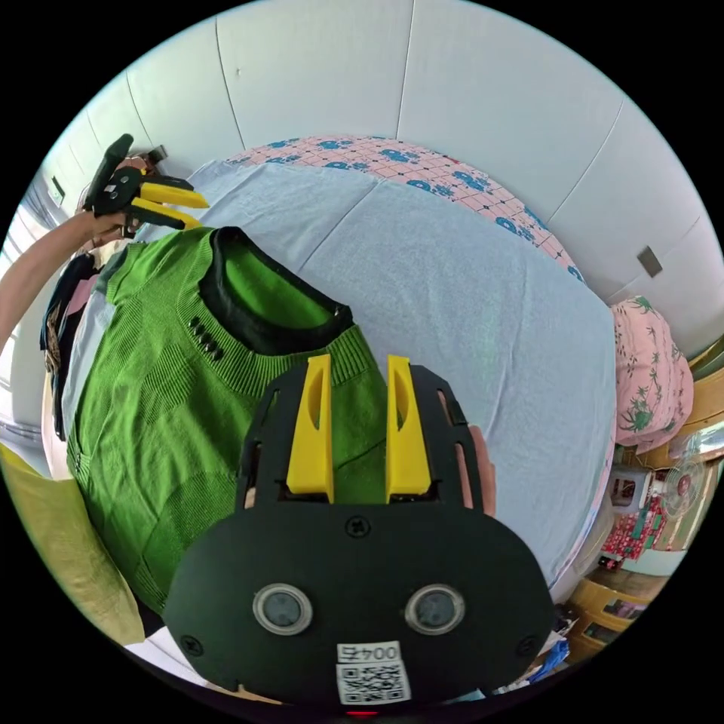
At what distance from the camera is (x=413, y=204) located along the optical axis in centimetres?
27.4

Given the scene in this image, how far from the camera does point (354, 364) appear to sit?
0.184 metres

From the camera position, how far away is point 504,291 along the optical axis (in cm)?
23.4

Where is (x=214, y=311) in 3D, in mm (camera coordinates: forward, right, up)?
(208, -175, 63)

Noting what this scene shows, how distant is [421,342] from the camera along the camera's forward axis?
0.210 metres

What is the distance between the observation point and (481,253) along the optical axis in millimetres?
250

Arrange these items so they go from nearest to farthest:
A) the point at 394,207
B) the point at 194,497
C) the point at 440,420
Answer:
the point at 440,420
the point at 194,497
the point at 394,207

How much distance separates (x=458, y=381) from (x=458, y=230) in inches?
9.32

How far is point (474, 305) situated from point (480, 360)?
0.068 meters

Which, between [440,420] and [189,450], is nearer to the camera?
[440,420]

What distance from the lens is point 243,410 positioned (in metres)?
0.178

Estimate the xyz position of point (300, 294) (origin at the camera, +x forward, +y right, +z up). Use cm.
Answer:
(21.5, -6.7, 7.6)

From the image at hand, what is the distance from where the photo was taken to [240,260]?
23.0 centimetres

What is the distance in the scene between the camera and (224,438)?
0.170m

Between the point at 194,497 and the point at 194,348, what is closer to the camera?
the point at 194,497

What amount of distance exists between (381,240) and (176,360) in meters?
0.300

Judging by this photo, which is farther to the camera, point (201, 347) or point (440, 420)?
point (201, 347)

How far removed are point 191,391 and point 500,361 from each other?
1.118ft

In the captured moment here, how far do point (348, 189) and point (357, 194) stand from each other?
0.025 metres

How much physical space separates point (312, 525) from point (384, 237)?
298mm

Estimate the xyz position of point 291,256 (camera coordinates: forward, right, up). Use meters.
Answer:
(0.238, -0.090, 0.139)

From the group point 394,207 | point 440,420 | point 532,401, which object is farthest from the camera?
point 394,207

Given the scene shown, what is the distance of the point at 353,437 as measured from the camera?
176 millimetres
